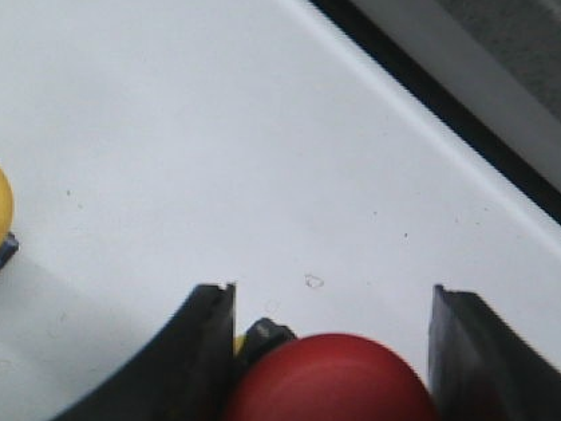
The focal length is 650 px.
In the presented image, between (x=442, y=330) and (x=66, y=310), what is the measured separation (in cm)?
18.1

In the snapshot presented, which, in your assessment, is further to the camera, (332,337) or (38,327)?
(38,327)

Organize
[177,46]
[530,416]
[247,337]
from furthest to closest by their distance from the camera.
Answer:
[177,46], [247,337], [530,416]

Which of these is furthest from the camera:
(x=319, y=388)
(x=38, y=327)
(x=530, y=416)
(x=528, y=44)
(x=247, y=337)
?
(x=528, y=44)

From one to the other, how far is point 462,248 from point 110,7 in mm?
205

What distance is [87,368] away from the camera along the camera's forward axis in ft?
0.846

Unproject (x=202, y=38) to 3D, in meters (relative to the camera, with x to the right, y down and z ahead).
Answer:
(-0.036, -0.081, 0.309)

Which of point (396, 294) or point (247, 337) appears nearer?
point (247, 337)

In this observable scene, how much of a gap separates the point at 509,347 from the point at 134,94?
8.95 inches

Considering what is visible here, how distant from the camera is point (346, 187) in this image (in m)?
0.318

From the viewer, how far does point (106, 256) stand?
0.270 metres

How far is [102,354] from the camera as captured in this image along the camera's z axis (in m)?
0.261

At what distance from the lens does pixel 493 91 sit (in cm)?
32.4

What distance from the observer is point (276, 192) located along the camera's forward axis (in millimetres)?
304

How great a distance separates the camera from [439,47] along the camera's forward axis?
32.0 cm

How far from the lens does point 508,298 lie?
0.338 metres

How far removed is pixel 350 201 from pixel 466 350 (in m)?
0.216

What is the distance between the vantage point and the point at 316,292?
30.0 cm

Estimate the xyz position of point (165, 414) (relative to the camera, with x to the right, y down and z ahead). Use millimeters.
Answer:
(-13, 24, 79)

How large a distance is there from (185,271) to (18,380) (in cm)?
7.2

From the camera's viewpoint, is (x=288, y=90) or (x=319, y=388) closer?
(x=319, y=388)

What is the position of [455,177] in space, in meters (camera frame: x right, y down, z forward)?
(0.094, -0.017, 0.345)
